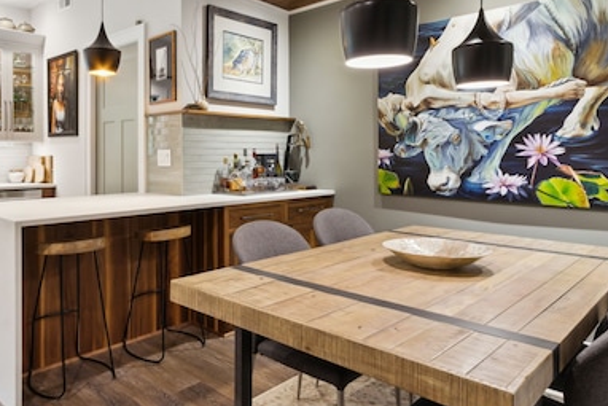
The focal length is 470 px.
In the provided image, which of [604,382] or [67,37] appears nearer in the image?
[604,382]

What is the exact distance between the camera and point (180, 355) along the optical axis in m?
2.96

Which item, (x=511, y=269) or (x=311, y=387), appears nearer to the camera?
(x=511, y=269)

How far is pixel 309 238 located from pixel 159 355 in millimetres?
1491

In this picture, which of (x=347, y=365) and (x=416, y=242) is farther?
(x=416, y=242)

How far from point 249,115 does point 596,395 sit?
301 cm

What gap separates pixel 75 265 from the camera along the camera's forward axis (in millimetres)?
2714

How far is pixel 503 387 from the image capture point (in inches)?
40.7

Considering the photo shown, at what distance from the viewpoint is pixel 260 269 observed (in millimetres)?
1887

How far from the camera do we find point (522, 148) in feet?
10.2

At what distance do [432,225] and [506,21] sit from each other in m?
1.44

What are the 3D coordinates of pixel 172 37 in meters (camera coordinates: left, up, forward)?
(0.99, 1.25, 3.34)

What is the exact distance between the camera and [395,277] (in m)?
1.84

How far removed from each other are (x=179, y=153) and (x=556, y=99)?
2468mm

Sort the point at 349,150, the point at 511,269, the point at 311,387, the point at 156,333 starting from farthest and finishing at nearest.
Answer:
the point at 349,150 → the point at 156,333 → the point at 311,387 → the point at 511,269

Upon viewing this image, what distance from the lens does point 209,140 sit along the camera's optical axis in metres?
3.59

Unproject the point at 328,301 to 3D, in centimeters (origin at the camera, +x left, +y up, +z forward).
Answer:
(-7, -31, 153)

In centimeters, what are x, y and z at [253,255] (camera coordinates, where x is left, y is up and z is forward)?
(24, -24, 221)

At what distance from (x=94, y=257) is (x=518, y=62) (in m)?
2.91

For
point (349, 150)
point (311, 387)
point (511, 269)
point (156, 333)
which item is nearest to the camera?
point (511, 269)

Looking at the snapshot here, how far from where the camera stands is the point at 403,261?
6.90 ft

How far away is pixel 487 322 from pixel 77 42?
4470mm

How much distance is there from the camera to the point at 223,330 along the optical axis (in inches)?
130
